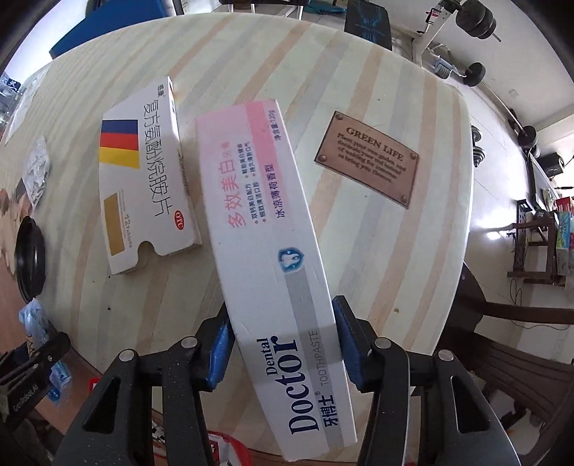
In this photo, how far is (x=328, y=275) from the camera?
136 millimetres

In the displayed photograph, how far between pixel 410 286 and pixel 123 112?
275 millimetres

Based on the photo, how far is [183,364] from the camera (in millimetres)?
61

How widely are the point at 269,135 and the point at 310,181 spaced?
51mm

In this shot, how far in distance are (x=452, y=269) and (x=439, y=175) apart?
79 mm

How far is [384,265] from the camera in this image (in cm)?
13.9

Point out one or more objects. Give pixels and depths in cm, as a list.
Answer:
- toothpaste box [266, 229]: 9.4 cm
- table [413, 258]: 14.0 cm
- pill box [144, 186]: 12.4 cm

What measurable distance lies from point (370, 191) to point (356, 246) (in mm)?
40

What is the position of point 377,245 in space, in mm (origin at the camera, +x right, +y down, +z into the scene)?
(63, 2, 139)

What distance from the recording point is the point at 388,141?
0.472 feet

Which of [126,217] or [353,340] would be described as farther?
[126,217]

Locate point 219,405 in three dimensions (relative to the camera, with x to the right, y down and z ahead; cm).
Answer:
(-4.9, 12.5, 12.9)

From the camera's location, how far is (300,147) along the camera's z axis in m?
0.14

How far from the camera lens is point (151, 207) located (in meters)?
0.12

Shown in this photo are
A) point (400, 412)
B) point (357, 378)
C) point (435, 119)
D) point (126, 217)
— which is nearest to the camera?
point (400, 412)

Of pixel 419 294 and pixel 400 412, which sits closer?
pixel 400 412

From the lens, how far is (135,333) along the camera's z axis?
0.13m

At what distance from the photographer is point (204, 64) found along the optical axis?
0.467 ft
